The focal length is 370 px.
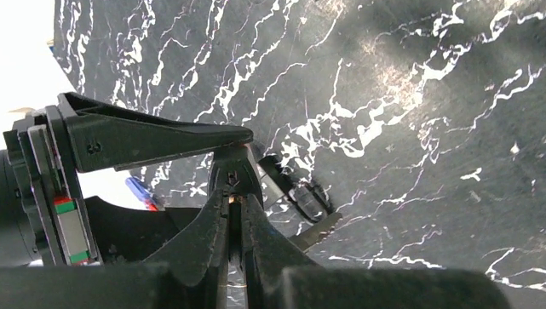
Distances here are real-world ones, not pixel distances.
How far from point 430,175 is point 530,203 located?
0.218 feet

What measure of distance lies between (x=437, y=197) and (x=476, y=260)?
0.06m

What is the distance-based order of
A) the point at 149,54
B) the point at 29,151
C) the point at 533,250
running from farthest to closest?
the point at 149,54
the point at 533,250
the point at 29,151

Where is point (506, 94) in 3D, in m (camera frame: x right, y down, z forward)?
(0.150, -0.039, 0.249)

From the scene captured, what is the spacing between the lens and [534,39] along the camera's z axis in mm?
229

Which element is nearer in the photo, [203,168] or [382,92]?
[382,92]

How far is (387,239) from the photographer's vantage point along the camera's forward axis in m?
0.36

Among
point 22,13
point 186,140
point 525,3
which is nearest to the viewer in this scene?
point 186,140

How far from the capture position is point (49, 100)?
72.8cm

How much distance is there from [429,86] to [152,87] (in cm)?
39.7

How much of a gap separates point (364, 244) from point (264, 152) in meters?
0.15

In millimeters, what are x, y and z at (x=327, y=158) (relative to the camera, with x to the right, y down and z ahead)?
(53, 4, 371)

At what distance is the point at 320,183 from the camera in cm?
39.0

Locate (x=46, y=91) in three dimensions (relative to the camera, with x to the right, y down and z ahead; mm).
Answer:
(-476, -133, 731)

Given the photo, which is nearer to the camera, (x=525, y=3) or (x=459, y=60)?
(x=525, y=3)

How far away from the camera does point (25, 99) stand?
27.70 inches

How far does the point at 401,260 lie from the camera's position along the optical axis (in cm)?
36.2

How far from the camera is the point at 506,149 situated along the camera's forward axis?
10.36 inches

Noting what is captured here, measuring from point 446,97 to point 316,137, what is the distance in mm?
128

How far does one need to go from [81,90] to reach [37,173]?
68.3 centimetres

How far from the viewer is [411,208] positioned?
13.02 inches

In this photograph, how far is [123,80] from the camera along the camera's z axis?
589 mm
